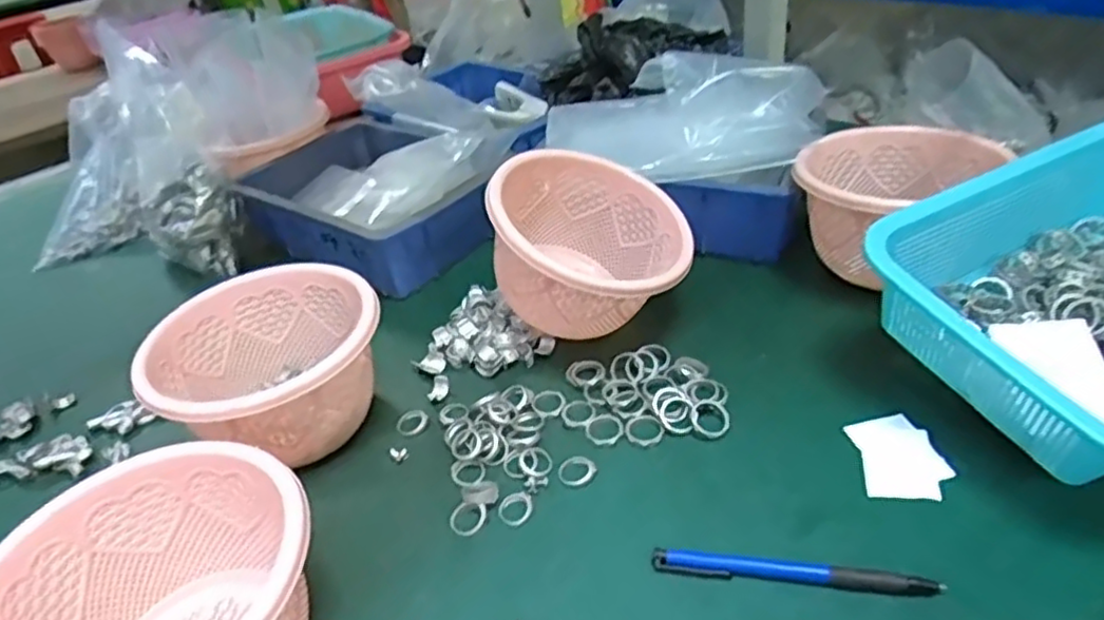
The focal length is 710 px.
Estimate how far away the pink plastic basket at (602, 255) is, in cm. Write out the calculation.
Edges: (494, 246), (695, 247)
Physical size across the view ≈ 14.8 cm
Size in pixels = √((695 - 494)² + (247 - 246)²) = 201 px
Distance from the camera = focal length · physical size / size in pixels = 710 · 14.8 / 201 = 52.3 cm
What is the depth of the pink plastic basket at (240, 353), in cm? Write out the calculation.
Edges: (131, 365), (374, 365)
Physical size across the view ≈ 16.6 cm
Size in pixels = 374 - 131 = 243 px
Distance from the camera = focal length · physical size / size in pixels = 710 · 16.6 / 243 = 48.5 cm
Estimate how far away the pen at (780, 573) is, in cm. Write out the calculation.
Edges: (651, 558), (945, 590)
Physical size across the view ≈ 15.2 cm
Size in pixels = √((945 - 651)² + (590 - 558)²) = 296 px
Distance from the camera = focal length · physical size / size in pixels = 710 · 15.2 / 296 = 36.5 cm
